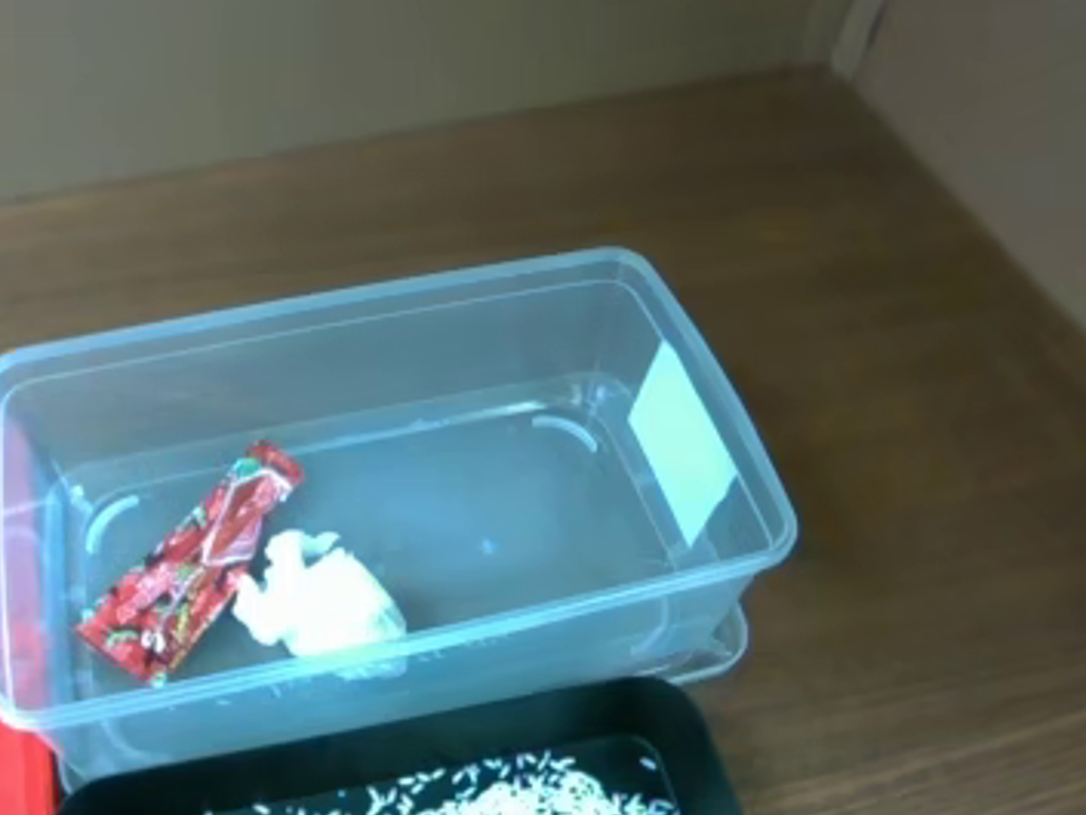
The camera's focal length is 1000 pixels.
Q: Were the photo reflected across its horizontal midline, where would the red wrapper end up, left or right?
A: left
Q: To slide the red wrapper toward the centre of the photo, which side of it should you push on, left or right?
A: left
